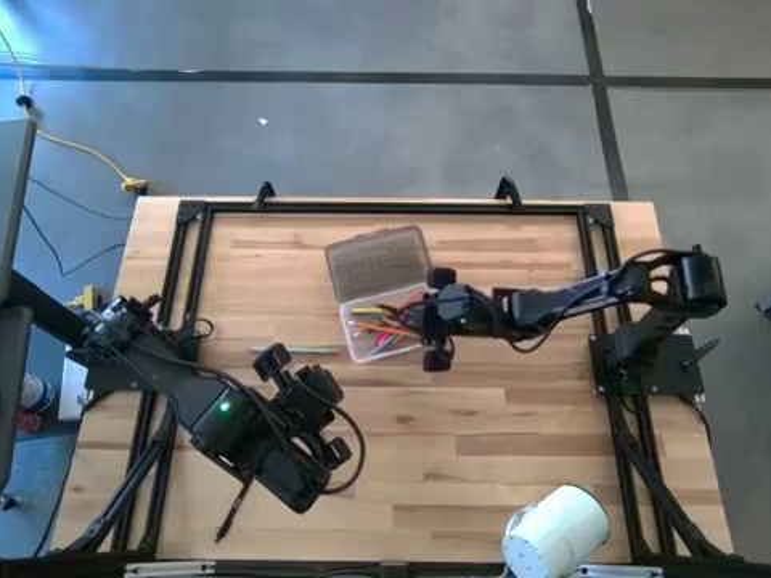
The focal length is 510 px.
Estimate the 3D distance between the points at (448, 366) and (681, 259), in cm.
41.6
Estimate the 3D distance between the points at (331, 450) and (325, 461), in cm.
2.0
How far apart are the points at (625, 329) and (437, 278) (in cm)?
34.6
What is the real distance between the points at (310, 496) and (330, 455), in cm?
8.9
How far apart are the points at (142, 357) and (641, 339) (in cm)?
76.1
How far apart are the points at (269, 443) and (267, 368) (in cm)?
14.9
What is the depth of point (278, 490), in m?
0.549
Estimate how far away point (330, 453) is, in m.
0.653
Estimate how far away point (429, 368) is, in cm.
91.0
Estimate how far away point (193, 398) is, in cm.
53.6
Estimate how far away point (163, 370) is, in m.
0.562
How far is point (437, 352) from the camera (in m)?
0.911
